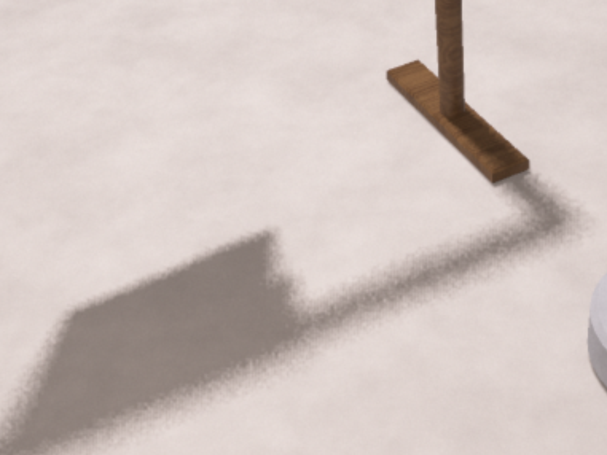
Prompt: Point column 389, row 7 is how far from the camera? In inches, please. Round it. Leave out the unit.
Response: 36

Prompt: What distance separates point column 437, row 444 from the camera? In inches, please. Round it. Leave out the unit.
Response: 21

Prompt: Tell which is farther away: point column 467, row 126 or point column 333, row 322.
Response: point column 467, row 126

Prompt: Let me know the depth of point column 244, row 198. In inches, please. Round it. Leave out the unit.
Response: 28

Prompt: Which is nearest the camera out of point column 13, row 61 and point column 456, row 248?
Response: point column 456, row 248

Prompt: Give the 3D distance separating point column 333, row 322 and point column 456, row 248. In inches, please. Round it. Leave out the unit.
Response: 4

